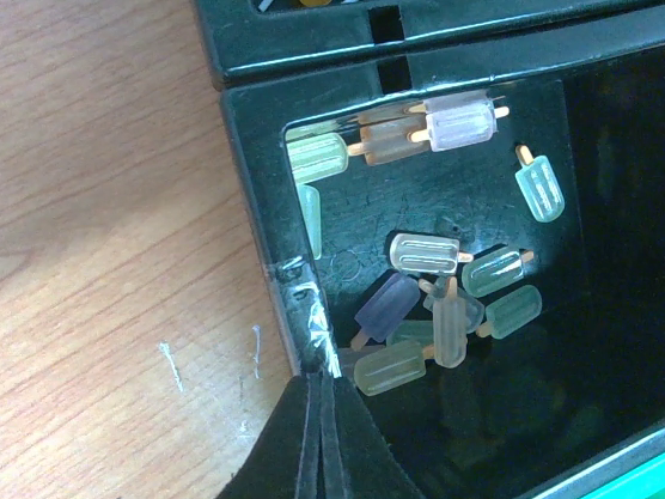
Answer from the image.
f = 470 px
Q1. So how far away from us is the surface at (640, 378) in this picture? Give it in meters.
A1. 0.153 meters, roughly.

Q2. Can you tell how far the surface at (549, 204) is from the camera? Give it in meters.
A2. About 0.199 meters from the camera.

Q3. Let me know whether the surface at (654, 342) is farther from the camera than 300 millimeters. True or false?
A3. False.

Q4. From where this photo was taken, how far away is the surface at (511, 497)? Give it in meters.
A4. Around 0.119 meters.

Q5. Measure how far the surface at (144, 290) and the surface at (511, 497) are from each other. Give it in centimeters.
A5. That's roughly 12.4 centimeters.

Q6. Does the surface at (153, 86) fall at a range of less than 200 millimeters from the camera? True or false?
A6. True.

